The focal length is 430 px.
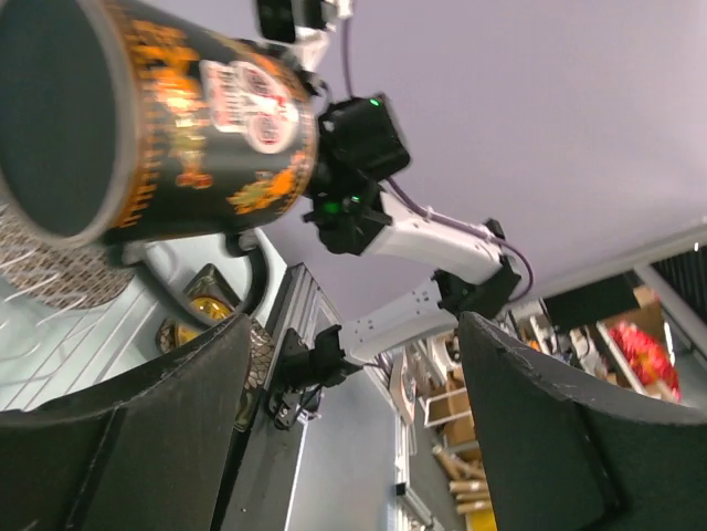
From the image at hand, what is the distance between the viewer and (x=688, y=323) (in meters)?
3.33

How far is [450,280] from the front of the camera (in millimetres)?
593

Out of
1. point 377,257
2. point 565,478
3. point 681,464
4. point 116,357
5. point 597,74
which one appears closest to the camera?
point 681,464

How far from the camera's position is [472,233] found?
20.14 inches

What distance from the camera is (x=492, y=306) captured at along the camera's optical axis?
56.0 centimetres

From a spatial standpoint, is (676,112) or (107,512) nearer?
(107,512)

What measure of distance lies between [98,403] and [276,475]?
2.147ft

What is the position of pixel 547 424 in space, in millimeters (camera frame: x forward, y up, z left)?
(79, -30, -36)

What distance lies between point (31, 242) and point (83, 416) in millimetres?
433

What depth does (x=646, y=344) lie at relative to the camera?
3218 millimetres

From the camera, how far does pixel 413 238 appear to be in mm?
460

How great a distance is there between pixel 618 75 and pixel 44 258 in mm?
863

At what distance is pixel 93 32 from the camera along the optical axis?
0.14m

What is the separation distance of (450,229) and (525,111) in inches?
15.93

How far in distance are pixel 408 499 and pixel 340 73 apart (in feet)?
2.98

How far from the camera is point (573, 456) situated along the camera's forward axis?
0.07 meters

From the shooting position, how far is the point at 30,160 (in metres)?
0.17

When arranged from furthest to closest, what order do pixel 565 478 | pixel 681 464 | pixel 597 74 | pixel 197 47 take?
pixel 597 74 > pixel 197 47 > pixel 565 478 > pixel 681 464

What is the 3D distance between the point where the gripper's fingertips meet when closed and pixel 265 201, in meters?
0.09

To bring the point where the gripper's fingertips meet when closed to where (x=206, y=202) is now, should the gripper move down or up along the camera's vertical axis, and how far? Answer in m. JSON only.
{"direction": "up", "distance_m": 0.042}

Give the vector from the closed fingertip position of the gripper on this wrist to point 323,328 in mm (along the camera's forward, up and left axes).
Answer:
(835, -133, 67)

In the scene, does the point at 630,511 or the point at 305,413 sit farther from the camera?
the point at 305,413

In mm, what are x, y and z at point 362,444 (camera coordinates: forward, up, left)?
(947, -401, -21)

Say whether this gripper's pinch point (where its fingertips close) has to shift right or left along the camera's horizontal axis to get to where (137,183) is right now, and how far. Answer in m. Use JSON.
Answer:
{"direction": "left", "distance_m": 0.074}

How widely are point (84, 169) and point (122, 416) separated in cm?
12.3

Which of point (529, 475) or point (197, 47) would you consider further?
point (197, 47)

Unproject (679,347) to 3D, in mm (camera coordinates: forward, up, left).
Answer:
(3402, -697, -2599)
